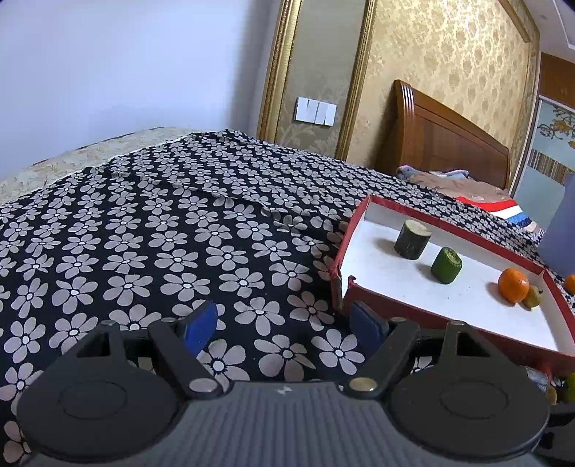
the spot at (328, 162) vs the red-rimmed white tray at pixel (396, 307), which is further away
The spot at (328, 162).
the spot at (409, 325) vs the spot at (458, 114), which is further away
The spot at (458, 114).
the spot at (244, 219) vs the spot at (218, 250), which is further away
The spot at (244, 219).
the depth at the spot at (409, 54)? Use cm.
Roughly 103.8 centimetres.
